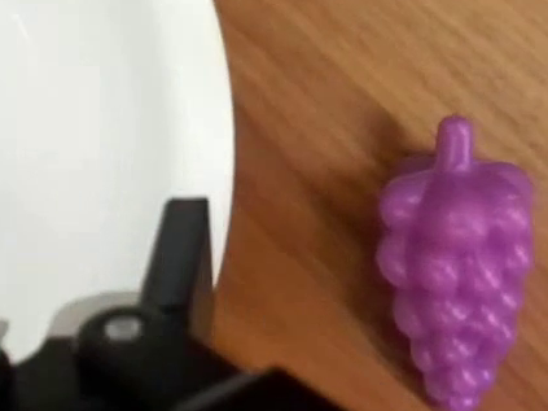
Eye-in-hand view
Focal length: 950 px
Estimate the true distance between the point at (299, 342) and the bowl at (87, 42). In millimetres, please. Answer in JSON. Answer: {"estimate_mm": 106}
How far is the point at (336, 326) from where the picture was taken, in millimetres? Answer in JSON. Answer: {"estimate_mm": 269}
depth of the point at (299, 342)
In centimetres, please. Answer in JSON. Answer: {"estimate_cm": 26.9}
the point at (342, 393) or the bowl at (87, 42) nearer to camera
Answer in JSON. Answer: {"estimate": "bowl at (87, 42)"}
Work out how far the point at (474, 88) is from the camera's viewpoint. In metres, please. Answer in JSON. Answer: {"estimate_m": 0.266}
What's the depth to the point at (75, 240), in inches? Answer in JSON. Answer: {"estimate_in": 8.6}
